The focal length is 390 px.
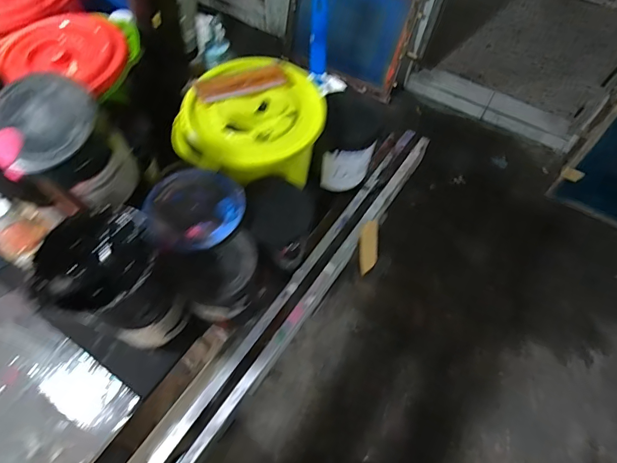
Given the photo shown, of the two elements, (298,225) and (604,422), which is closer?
(298,225)

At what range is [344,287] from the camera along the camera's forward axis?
156.7 centimetres

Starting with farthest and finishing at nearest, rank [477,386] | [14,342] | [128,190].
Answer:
[477,386] > [14,342] > [128,190]

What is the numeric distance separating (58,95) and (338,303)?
1.271 m

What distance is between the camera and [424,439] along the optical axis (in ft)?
4.529

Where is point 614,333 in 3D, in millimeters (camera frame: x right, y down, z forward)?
(1252, 417, 1635)

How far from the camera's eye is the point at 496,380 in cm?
149.8

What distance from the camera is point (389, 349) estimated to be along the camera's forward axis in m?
1.503

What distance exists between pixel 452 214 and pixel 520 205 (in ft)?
1.009

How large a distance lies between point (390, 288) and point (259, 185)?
1.178m

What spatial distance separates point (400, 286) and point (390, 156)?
974mm

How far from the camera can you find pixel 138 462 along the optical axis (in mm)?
550

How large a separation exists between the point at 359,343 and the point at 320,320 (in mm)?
169

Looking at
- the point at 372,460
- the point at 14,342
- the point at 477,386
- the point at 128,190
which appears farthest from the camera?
the point at 477,386

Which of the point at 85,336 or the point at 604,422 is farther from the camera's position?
the point at 604,422

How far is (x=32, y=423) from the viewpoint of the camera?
22.34 inches

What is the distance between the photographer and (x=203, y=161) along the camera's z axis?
56.7cm

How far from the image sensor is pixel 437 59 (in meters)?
2.420

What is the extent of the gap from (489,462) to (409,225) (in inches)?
37.01

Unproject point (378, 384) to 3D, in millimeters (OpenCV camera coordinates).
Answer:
(255, 558, 1433)

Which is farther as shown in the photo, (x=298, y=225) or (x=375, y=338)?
(x=375, y=338)

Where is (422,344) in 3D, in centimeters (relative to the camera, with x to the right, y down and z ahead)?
(44.8, 44.6, 155.3)

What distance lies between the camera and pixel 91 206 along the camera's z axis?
459 millimetres
